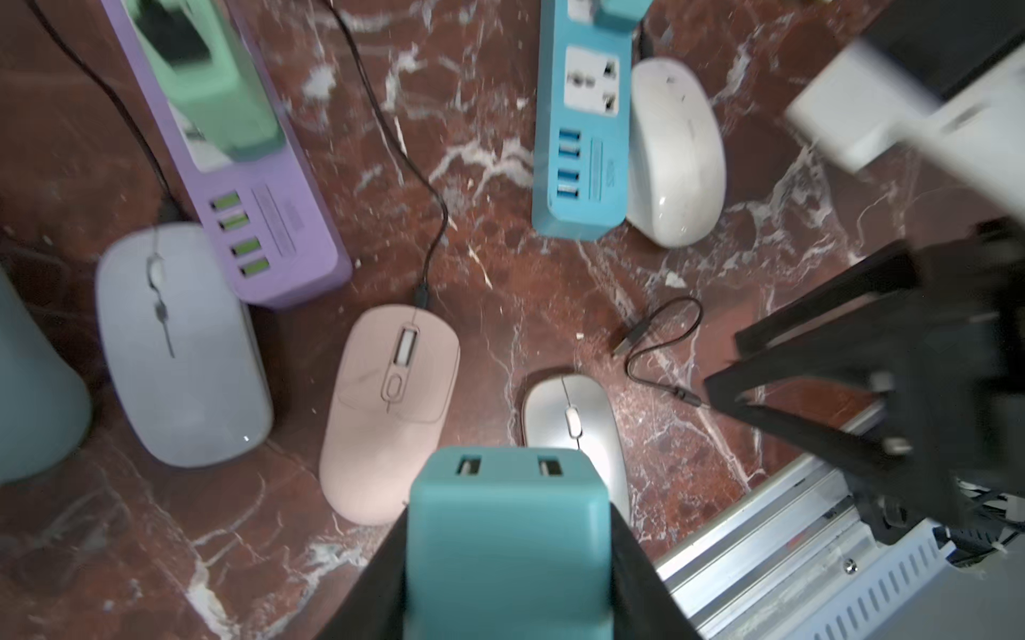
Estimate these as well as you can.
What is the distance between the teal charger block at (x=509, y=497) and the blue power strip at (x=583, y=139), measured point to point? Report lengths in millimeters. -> Looks like 193 mm.
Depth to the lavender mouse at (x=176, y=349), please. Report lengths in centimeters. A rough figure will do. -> Estimated at 16 cm.
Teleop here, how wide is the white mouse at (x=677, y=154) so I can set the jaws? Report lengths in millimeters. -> 60 mm
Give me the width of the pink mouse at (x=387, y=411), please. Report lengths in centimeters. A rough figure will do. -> roughly 6 cm
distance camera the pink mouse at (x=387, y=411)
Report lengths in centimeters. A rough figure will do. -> I'd estimate 17 cm.
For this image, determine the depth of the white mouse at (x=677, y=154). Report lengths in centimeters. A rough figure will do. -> Close to 21 cm.
